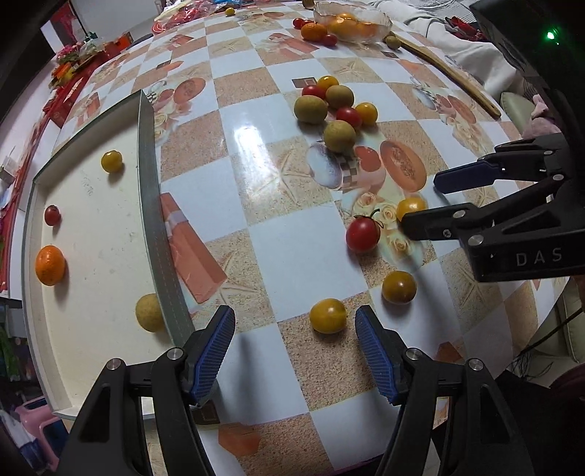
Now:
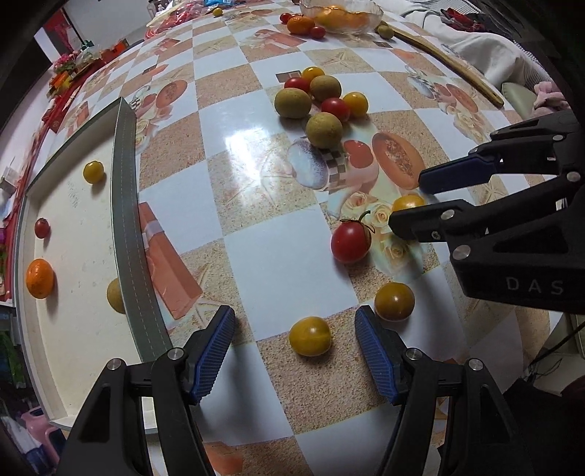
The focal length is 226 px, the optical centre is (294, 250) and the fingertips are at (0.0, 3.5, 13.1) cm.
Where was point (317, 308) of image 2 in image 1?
[332, 292]
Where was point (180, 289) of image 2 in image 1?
[204, 275]
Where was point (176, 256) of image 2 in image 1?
[201, 244]
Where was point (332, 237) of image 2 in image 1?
[346, 230]
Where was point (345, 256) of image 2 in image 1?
[358, 247]
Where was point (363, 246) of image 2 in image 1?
[374, 239]
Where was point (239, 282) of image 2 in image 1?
[263, 269]
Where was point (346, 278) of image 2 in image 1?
[357, 267]
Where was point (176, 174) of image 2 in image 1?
[199, 168]
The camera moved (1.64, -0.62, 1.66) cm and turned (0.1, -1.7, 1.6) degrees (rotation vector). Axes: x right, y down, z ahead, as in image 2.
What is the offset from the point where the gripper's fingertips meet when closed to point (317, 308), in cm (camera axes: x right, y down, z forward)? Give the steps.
Same point in image 1: (332, 292)
Lens distortion: small
Without the rotation = (332, 292) rotated by (-0.1, 1.7, -1.6) degrees = (340, 291)
Disparity in x = 340 - 317 = 23 px
Pixels from centre = 340 - 294 = 46 px
Depth = (focal length * move right - pixels from centre * move ahead) / disparity = (226 * 1.64 - 46 * 1.66) / 23 = (370.64 - 76.36) / 23 = 294.28 / 23 = 12.8 cm
Right of the camera = (x - centre x) * depth / focal length = (317 - 294) * 12.8 / 226 = 1.3 cm
Down from the camera = (y - centre y) * depth / focal length = (308 - 250) * 12.8 / 226 = 3.3 cm
From the fingertips = (right, down, depth) - fingertips = (1.3, 3.3, 12.8) - (0.0, 3.5, 13.1) = (1.3, -0.2, -0.3) cm
Between the fingers? yes
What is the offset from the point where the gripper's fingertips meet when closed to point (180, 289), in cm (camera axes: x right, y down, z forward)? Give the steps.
Same point in image 1: (204, 275)
Lens distortion: too large to triangulate
Estimated depth ≈ 12.9 cm
Right of the camera ≈ -7.3 cm
Down from the camera ≈ 2.5 cm
From the fingertips = (right, down, depth) - fingertips = (-7.3, 2.5, 12.9) - (0.0, 3.5, 13.1) = (-7.3, -1.0, -0.2) cm
Between the fingers? no
